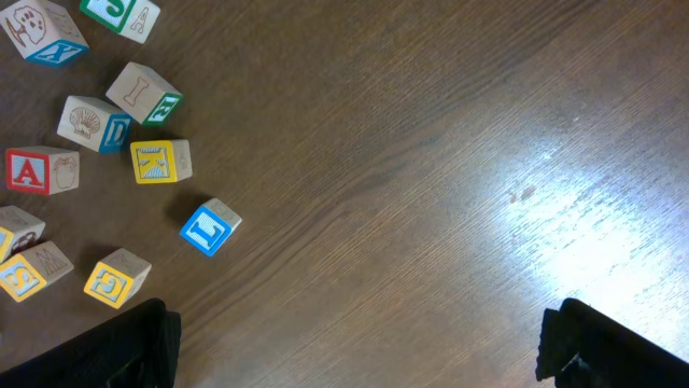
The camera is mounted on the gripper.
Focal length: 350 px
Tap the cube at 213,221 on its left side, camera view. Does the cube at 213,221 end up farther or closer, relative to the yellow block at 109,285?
farther
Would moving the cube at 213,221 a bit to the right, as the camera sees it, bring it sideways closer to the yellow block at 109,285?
no
